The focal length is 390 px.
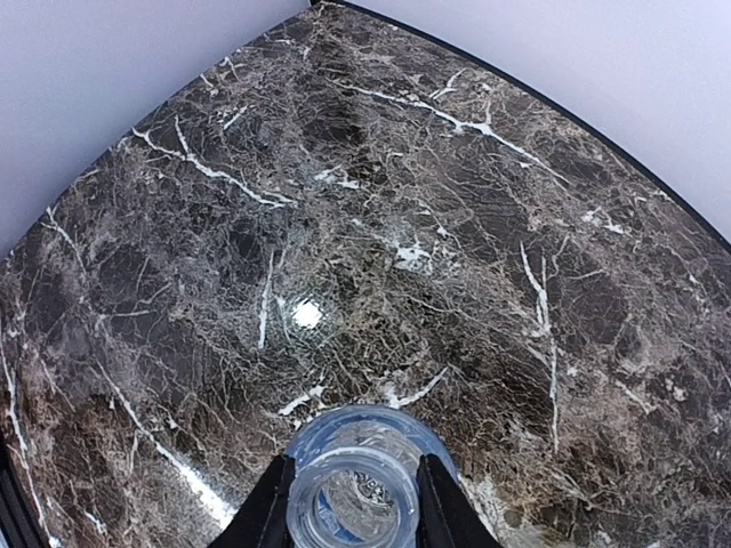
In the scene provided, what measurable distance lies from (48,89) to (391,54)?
0.44 metres

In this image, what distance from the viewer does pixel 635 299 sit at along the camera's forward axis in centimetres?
27.4

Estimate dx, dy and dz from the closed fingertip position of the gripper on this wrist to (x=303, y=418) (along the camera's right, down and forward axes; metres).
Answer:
(-0.039, 0.055, 0.183)

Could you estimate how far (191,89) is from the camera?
454mm

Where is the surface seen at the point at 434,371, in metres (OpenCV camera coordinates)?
(0.059, 0.071, 0.278)

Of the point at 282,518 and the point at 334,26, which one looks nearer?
the point at 282,518

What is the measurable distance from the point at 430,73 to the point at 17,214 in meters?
0.59

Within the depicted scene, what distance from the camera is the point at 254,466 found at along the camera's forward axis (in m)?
0.27

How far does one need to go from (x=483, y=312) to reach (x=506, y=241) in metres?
0.07

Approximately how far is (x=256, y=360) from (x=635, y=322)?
1.033 ft

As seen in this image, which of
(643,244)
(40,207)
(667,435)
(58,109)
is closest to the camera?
(667,435)

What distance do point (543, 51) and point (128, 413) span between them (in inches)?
21.80

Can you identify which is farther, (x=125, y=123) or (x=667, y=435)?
(x=125, y=123)

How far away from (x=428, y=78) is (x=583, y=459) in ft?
1.33

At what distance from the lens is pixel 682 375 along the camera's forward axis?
0.795 feet

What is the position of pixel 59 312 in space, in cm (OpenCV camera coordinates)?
(-32.3, 4.1, 34.4)

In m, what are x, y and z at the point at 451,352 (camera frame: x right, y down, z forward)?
(0.072, 0.058, 0.282)

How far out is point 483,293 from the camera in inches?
11.66

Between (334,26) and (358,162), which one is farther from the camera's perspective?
(334,26)

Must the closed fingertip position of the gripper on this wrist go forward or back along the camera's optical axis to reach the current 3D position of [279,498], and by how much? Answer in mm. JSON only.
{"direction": "back", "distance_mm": 21}

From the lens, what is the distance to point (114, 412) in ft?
0.96

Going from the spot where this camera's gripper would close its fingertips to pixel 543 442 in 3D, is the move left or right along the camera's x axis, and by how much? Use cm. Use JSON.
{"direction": "right", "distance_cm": 13.7}

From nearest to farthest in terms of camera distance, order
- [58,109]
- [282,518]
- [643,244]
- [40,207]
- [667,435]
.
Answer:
[282,518] < [667,435] < [643,244] < [58,109] < [40,207]

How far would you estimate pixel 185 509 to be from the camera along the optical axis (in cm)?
25.5

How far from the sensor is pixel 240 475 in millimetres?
263

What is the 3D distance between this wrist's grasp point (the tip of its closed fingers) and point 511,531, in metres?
0.21

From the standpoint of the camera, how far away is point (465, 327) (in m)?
0.29
